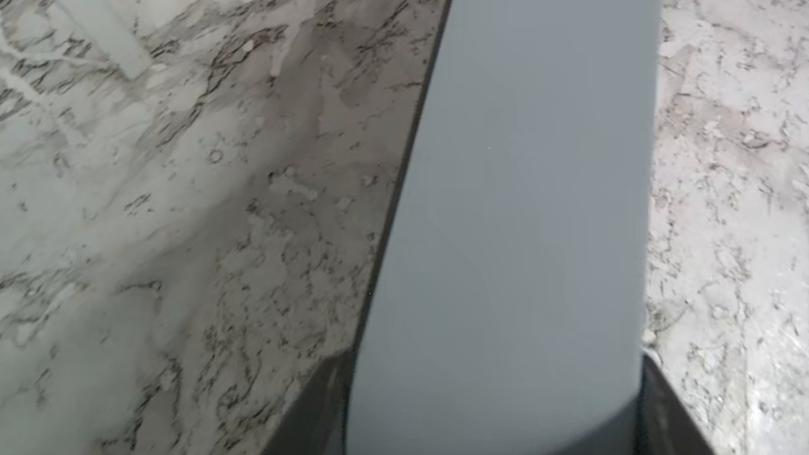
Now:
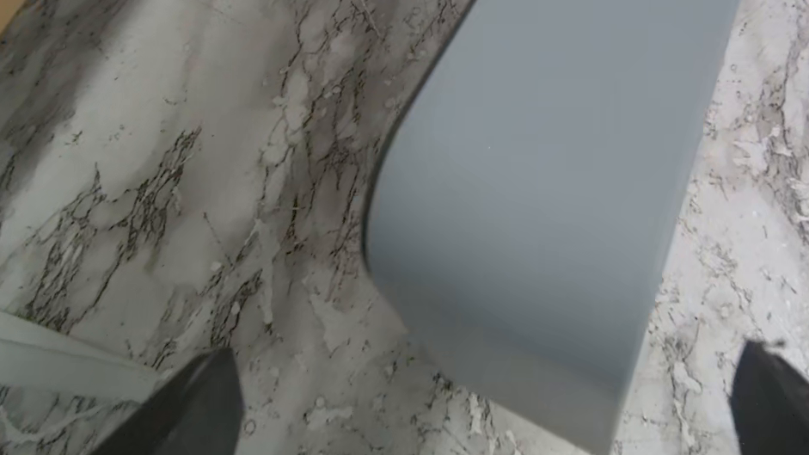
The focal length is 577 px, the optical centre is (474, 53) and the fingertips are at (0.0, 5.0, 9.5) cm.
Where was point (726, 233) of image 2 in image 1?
[754, 243]
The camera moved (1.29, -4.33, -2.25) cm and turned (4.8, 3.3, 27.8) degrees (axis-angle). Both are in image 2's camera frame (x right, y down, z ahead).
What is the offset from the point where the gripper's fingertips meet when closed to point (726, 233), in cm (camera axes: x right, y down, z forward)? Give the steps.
In image 1: (754, 243)
Lens distortion: small
Without the rotation = (754, 243) rotated by (-4.8, -3.3, -27.8) degrees = (787, 144)
Shift in y = 144 − 233 = -89 px
Pixels from centre = 144 − 53 = 91 px
Depth = (focal length × move down − pixels from centre × move ahead) / shift = (577 × (-4.33) − 91 × (-2.25)) / (-89) = (-2498.41 − (-204.75)) / (-89) = -2293.66 / (-89) = 25.8 cm
Right of the camera ≈ 11.3 cm
Down from the camera ≈ 7.5 cm
From the fingertips = (right, down, depth) − fingertips = (11.3, 7.5, 25.8) − (0.0, 5.0, 9.5) = (11.3, 2.5, 16.3) cm
Between the fingers? no
